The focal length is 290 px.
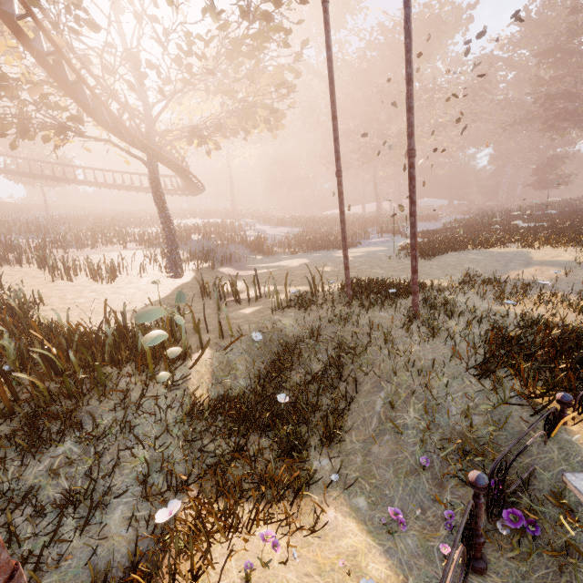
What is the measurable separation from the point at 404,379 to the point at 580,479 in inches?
107

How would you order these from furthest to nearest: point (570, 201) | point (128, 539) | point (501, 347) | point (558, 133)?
point (558, 133) > point (570, 201) > point (501, 347) > point (128, 539)

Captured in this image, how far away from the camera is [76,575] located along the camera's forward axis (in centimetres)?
336

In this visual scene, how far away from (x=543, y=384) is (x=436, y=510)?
7.50ft

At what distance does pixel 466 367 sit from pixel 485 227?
76.0 feet

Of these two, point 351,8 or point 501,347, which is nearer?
point 501,347

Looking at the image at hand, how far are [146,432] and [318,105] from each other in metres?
58.4

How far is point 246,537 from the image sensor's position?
137 inches

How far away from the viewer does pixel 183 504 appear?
4.03 m

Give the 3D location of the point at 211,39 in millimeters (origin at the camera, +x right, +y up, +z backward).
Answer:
(-3206, 10132, -11727)

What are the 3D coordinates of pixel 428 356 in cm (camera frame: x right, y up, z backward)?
(266, -126, -566)

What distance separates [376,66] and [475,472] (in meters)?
64.4

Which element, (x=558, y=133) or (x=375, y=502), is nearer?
(x=375, y=502)

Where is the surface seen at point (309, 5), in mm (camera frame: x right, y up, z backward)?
(2896, 46566, -47531)

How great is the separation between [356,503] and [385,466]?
2.15 feet

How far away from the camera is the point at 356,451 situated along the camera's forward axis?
186 inches

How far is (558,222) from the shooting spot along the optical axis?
1922cm

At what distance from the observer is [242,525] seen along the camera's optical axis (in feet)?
11.3

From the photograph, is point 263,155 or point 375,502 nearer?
point 375,502

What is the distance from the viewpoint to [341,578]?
307cm

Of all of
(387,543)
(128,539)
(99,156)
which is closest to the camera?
(387,543)

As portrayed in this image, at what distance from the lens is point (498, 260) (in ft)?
43.1

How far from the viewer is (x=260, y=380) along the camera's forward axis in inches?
273
